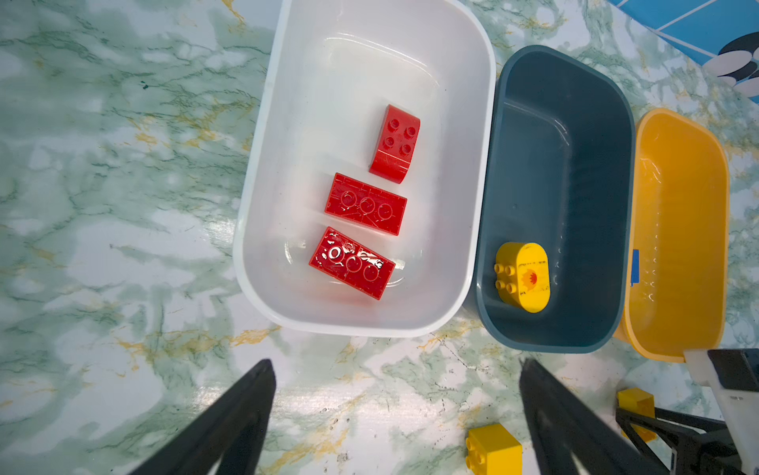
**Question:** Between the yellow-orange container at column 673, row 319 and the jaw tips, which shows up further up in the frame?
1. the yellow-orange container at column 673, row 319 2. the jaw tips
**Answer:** 1

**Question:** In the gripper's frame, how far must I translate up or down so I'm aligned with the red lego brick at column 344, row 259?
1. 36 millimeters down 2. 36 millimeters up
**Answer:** 1

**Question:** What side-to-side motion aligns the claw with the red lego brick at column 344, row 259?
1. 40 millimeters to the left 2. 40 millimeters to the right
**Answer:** 1

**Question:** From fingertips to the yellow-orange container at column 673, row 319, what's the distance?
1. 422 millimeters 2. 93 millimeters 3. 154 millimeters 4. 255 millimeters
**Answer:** 1

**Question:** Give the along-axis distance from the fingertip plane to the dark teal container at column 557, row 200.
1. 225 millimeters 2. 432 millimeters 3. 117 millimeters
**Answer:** 1

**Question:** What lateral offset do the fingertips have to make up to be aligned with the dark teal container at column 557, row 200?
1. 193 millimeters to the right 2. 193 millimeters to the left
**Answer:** 1

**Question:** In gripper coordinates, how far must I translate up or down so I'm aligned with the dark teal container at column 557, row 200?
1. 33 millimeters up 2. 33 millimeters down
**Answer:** 2

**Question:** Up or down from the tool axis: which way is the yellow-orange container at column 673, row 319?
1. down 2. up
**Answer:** 1

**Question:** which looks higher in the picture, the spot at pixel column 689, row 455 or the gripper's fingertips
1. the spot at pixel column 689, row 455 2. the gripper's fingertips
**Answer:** 2

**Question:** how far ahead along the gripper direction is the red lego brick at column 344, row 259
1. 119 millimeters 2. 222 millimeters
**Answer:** 1

